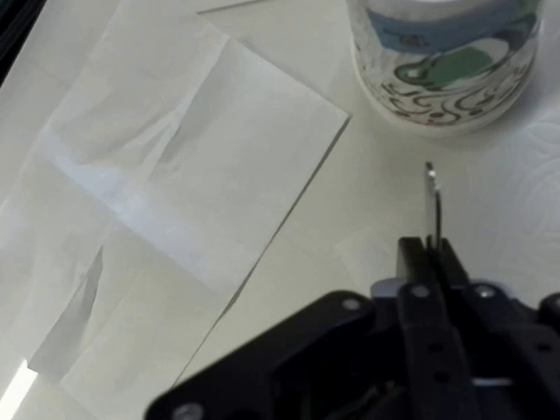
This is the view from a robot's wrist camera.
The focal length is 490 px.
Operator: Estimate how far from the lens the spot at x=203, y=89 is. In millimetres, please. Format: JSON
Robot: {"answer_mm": 285}
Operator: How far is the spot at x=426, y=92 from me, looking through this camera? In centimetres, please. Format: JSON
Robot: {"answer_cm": 18.4}
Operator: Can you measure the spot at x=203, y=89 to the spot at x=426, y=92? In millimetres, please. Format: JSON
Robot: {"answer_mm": 143}
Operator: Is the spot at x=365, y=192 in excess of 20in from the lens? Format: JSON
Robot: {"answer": false}
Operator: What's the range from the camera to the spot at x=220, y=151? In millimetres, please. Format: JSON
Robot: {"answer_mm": 282}
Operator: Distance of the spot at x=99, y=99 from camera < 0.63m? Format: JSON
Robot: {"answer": true}
